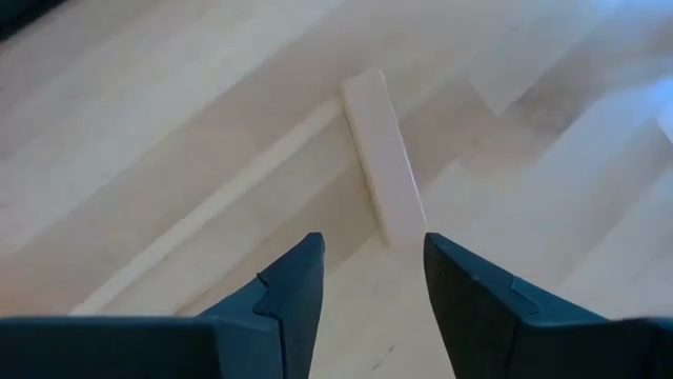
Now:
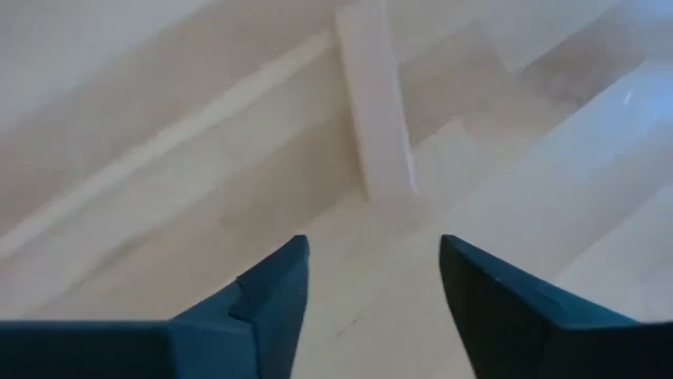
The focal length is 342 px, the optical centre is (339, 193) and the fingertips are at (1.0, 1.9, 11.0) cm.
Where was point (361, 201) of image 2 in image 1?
[381, 245]
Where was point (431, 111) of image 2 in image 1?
[433, 155]
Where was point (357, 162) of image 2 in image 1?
[372, 209]
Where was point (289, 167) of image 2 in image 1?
[314, 222]
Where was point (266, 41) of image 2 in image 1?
[282, 114]
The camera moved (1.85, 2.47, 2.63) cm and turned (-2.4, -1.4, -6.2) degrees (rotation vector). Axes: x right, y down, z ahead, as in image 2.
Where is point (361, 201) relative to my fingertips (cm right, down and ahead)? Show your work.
In image 1: (381, 245)
Lens distortion: small
Corrected for the turn = (381, 245) rotated by (2.4, 1.4, 6.2) degrees = (384, 235)
Disparity in y = 235 - 201 = 34 px
Pixels from centre = 235 - 193 = 42 px
Depth = (focal length · move down - pixels from centre · move ahead) / disparity = (342 · 2.47 - 42 · 2.63) / 34 = (844.74 - 110.46) / 34 = 734.28 / 34 = 21.6 cm
Right of the camera = (x - centre x) · depth / focal length = (361 - 339) · 21.6 / 342 = 1.4 cm
Down from the camera = (y - centre y) · depth / focal length = (201 - 193) · 21.6 / 342 = 0.5 cm
Offset = (right, down, depth) - fingertips = (1.4, 0.5, 21.6) - (1.0, 1.9, 11.0) = (0.4, -1.4, 10.6) cm
Is that point where the fingertips would close? no
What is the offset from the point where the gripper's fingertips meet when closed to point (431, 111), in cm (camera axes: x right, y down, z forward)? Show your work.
In image 1: (433, 155)
Lens distortion: small
Corrected for the turn = (433, 155) rotated by (2.4, 1.4, 6.2) degrees = (447, 151)
Disparity in y = 151 - 111 = 40 px
Pixels from centre = 151 - 193 = -42 px
Depth = (focal length · move down - pixels from centre · move ahead) / disparity = (342 · 2.47 - (-42) · 2.63) / 40 = (844.74 - (-110.46)) / 40 = 955.2 / 40 = 23.9 cm
Right of the camera = (x - centre x) · depth / focal length = (431 - 339) · 23.9 / 342 = 6.4 cm
Down from the camera = (y - centre y) · depth / focal length = (111 - 193) · 23.9 / 342 = -5.7 cm
Offset = (right, down, depth) - fingertips = (6.4, -5.7, 23.9) - (1.0, 1.9, 11.0) = (5.4, -7.6, 12.9) cm
Is that point where the fingertips would close? no
